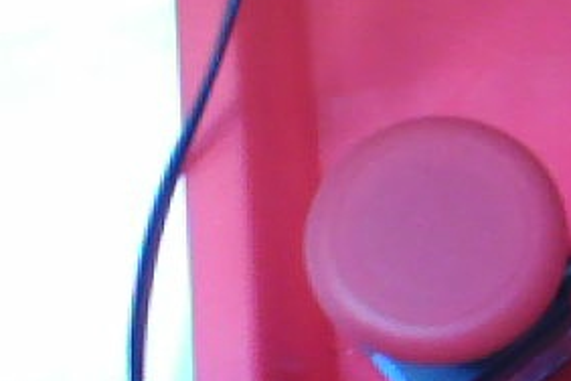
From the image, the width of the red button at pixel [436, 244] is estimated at 0.038 meters.
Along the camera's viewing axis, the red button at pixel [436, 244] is 0.143 meters out.
